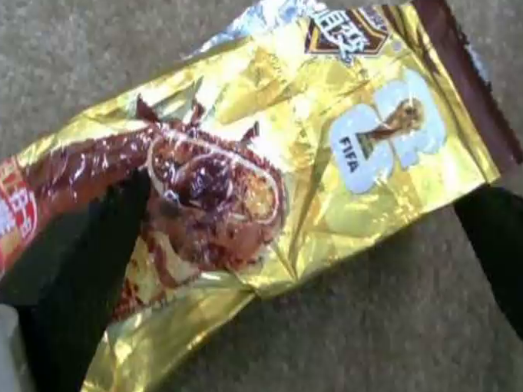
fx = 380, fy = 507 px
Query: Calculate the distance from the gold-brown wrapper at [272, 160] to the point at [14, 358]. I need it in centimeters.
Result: 7.6
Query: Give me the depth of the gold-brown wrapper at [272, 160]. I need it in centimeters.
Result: 11.9
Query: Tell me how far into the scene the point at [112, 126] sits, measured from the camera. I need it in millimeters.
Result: 124
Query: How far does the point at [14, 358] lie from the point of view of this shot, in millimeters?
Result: 65
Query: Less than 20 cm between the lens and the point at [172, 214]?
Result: yep
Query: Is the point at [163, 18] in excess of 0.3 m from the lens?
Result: nope
